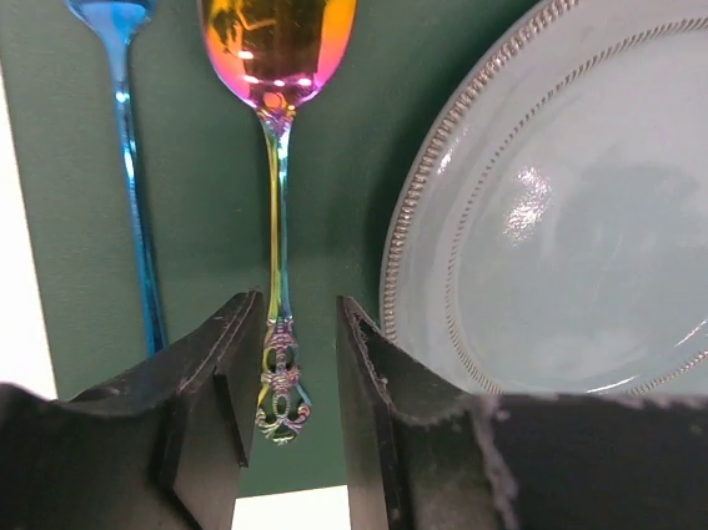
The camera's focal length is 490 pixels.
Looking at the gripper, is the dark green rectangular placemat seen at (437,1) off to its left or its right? Right.
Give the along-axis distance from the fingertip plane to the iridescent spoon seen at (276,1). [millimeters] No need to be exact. 38 mm.
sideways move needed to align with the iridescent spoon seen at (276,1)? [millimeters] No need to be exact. Left by 5 mm.
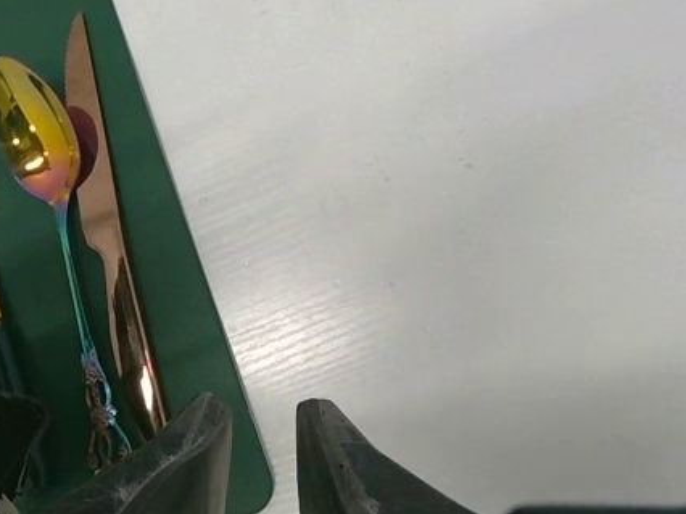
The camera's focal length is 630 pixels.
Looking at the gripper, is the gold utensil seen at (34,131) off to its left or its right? Left.
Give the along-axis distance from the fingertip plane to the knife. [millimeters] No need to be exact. 158 mm.
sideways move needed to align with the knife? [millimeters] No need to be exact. Left by 79 mm.
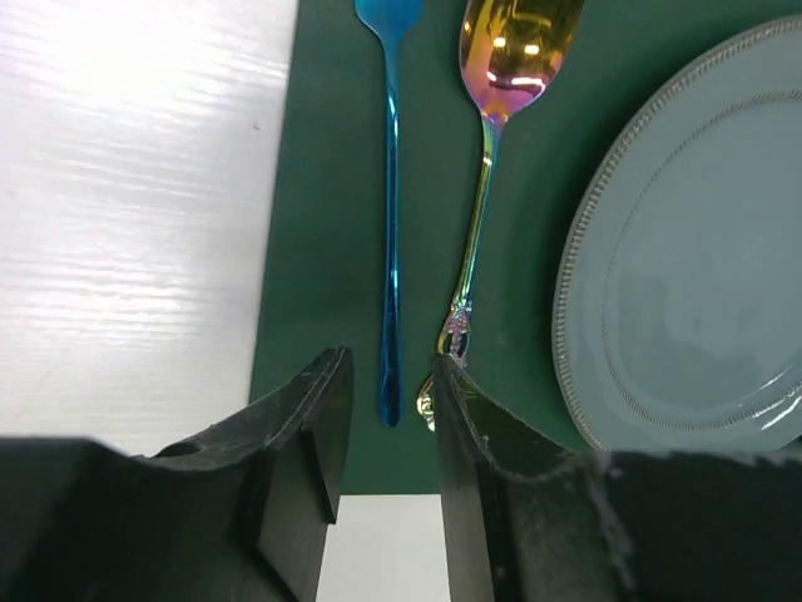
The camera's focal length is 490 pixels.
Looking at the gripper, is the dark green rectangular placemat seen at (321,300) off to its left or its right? Left.
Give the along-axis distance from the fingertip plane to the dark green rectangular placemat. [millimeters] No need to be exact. 44 mm.
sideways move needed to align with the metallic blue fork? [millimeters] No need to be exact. Left by 4 mm.
